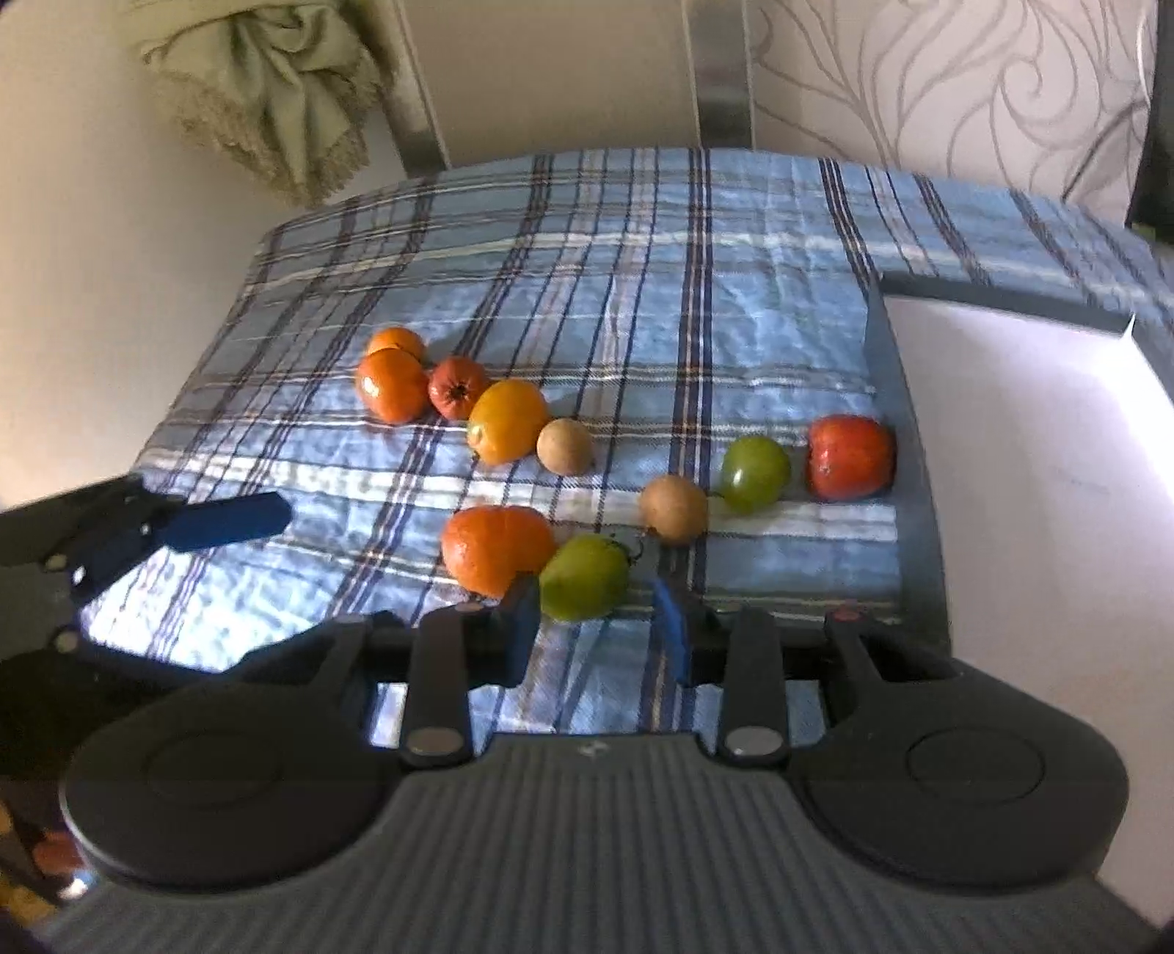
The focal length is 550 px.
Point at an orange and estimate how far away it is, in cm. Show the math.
Location: (507, 422)
Edge pixels: (487, 464), (526, 381)
Size in the image = √((526 - 487)² + (464 - 381)²) = 92 px
Physical size ≈ 3.9 cm
Distance = focal length × physical size / size in the image = 550 × 3.9 / 92 = 23.3 cm
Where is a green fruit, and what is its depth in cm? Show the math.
Location: (756, 468)
Edge pixels: (755, 435), (755, 510)
Size in the image = 510 - 435 = 75 px
Physical size ≈ 2.7 cm
Distance = focal length × physical size / size in the image = 550 × 2.7 / 75 = 19.8 cm
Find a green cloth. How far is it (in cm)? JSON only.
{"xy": [279, 87], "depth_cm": 38.0}
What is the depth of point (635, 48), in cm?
41.3
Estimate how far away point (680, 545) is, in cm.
19.7
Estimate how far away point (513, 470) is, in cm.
23.5
